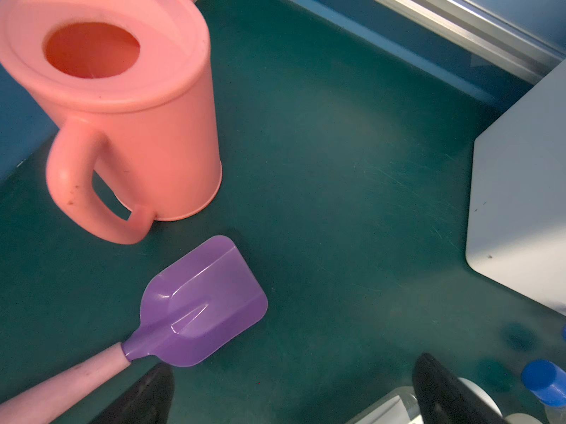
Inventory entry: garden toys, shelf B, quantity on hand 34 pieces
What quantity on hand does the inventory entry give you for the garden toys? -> 34 pieces
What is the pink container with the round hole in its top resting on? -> A dark green surface
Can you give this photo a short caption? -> Pink pitcher and toy shovel on green
nearer the camera? the purple scoop at 200,304 or the spot at pixel 312,303 -> purple scoop at 200,304
I'd like the distance from the camera to the spot at pixel 77,62. Measure in metres. Number only. -> 0.135
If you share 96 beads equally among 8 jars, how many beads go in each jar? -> Each jar gets 12 beads.
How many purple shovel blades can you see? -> There is one purple shovel blade.
At what distance from the camera does the spot at pixel 432,406 appear in metres? Number only. -> 0.072
